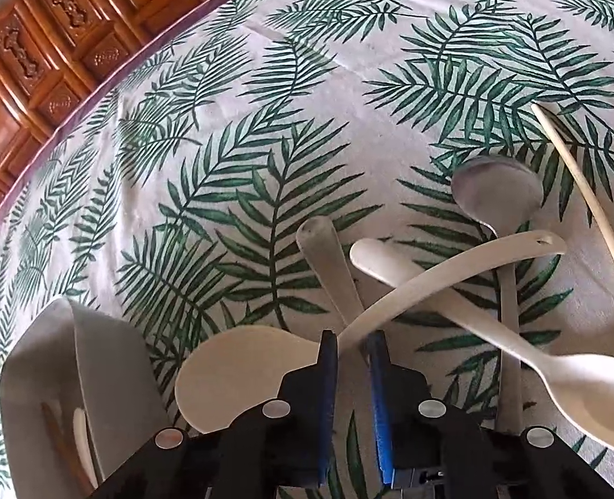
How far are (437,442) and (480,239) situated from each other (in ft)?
0.320

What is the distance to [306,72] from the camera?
238 millimetres

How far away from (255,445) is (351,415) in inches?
2.73

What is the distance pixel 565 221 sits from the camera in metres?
0.124

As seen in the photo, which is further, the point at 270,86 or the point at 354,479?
the point at 270,86

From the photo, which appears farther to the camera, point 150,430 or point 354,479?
point 150,430

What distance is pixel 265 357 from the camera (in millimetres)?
145

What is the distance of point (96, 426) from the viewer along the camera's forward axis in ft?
0.362

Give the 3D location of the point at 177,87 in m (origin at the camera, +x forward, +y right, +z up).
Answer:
(0.316, -0.138, 0.165)

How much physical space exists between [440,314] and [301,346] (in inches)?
2.33

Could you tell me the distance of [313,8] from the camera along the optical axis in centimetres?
29.5

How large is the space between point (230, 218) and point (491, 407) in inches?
6.36

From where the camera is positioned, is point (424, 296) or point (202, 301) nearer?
point (424, 296)

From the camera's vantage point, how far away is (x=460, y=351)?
0.398 ft

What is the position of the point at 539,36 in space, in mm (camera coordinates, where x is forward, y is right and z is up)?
(176, 160, 157)

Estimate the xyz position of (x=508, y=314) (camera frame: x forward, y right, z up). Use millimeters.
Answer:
(117, 77, -25)

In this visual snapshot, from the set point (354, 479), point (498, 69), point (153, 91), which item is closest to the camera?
point (354, 479)

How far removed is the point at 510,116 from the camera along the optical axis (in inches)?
6.20

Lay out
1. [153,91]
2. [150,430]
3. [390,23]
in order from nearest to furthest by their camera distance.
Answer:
[150,430] → [390,23] → [153,91]

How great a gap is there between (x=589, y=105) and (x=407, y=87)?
0.373ft

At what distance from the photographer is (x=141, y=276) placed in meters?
0.208

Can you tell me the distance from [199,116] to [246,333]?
7.65 inches

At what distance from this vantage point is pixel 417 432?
7.1 cm
